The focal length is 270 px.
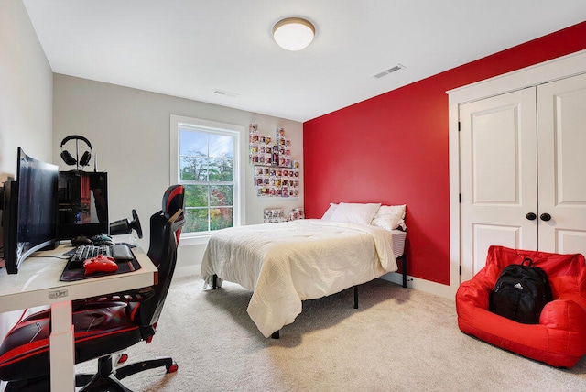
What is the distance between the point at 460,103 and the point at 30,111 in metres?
3.87

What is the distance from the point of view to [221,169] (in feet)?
13.6

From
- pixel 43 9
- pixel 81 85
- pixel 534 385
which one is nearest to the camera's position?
pixel 534 385

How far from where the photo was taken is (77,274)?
3.57 feet

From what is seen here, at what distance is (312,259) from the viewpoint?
7.68 ft

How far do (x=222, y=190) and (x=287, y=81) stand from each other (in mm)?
1886

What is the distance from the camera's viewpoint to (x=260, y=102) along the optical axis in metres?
3.88

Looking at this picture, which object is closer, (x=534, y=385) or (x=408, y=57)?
(x=534, y=385)

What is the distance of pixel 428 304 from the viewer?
2.76 meters

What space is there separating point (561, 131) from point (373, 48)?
1719 mm

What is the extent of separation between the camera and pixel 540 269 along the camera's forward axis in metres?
2.08

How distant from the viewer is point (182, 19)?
2078 millimetres

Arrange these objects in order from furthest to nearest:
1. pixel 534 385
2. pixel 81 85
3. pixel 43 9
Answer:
pixel 81 85 > pixel 43 9 > pixel 534 385

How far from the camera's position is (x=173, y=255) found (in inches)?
52.2

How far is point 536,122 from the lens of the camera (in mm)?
2369

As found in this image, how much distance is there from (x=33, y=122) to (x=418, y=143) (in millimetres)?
3735

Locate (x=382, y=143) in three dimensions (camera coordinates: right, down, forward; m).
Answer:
(1.21, -0.71, 3.66)

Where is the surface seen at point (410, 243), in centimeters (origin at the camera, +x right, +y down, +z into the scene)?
(145, 58, 334)

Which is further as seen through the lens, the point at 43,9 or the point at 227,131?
the point at 227,131

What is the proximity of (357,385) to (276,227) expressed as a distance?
191 centimetres

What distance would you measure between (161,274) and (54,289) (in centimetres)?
40

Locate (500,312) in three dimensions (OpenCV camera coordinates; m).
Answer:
(1.56, 0.88, 2.04)
